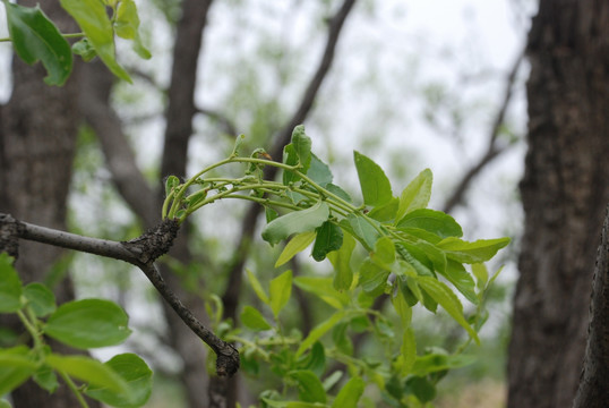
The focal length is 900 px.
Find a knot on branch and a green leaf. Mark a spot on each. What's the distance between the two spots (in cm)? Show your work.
Knot on branch: pixel (154, 241), depth: about 42.6 cm
Green leaf: pixel (88, 324), depth: about 36.8 cm
Difference across the image: about 3.6 cm
Depth difference = 42.6 - 36.8 = 5.8 cm
Total distance = sqrt(difference across the image^2 + depth difference^2) = sqrt(3.6^2 + 5.8^2) = 6.8 cm
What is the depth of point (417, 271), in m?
0.414
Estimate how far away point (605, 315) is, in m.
0.461
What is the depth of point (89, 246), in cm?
41.3
